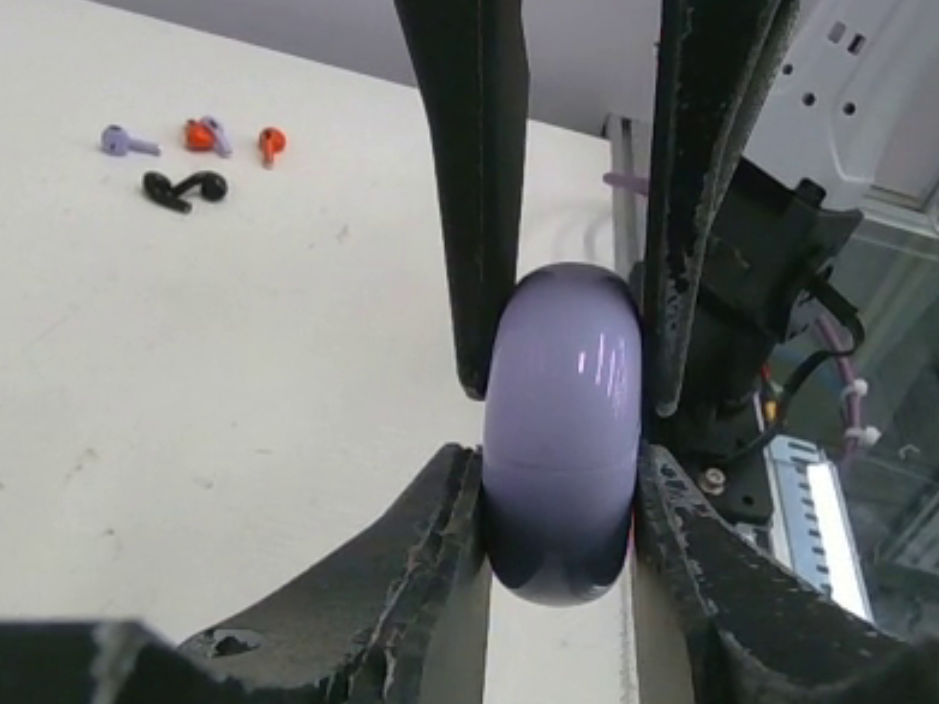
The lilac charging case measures 20 mm across.
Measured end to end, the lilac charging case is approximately 45 mm.
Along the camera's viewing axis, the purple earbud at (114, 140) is 539 mm out.
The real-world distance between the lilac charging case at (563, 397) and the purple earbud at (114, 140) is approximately 510 mm.
